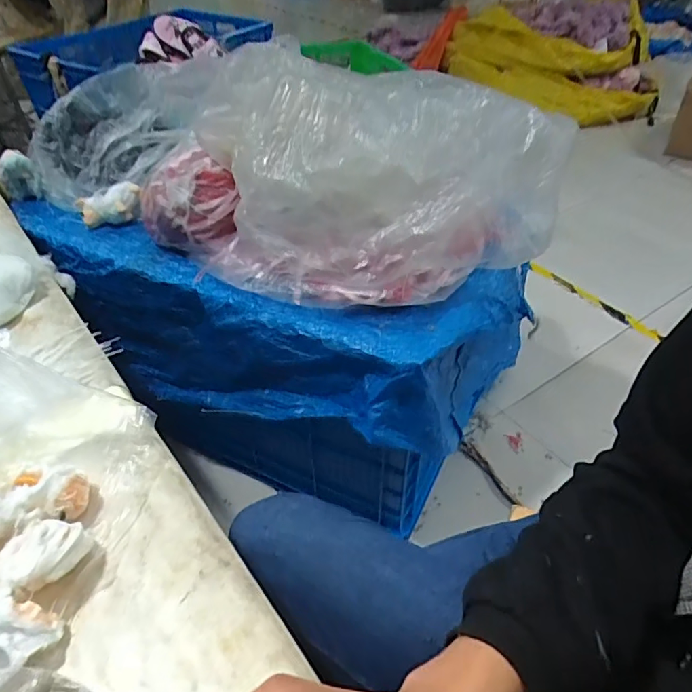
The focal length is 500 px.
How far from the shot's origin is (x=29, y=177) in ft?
3.39

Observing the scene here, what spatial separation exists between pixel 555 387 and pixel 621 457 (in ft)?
3.65

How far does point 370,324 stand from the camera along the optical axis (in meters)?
0.77

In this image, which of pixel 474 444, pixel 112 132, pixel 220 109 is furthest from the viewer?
pixel 474 444

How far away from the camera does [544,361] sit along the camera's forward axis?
147.7 cm

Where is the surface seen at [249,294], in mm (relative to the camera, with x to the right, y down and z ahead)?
(-155, -82, 808)

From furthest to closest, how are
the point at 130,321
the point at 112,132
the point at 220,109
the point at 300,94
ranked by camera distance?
1. the point at 112,132
2. the point at 130,321
3. the point at 220,109
4. the point at 300,94

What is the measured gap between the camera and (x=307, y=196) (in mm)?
720

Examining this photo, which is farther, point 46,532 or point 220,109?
point 220,109

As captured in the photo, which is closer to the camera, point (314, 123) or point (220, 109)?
point (314, 123)

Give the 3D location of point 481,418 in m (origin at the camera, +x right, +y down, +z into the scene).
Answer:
(0.348, 0.186, 1.297)

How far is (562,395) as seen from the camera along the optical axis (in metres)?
1.36

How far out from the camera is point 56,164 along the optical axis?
103.9cm

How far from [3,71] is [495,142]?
2474 mm

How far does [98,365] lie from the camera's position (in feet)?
1.54

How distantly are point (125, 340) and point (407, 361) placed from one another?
22.86 inches

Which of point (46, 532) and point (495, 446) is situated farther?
point (495, 446)

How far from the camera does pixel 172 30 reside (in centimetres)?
153.7

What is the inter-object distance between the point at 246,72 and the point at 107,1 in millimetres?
1885

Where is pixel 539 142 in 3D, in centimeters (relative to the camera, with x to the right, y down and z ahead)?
(29.2, -30.7, 76.1)

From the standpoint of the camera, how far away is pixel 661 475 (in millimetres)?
325

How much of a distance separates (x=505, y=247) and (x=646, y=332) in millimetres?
1032

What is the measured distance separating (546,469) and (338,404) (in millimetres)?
624
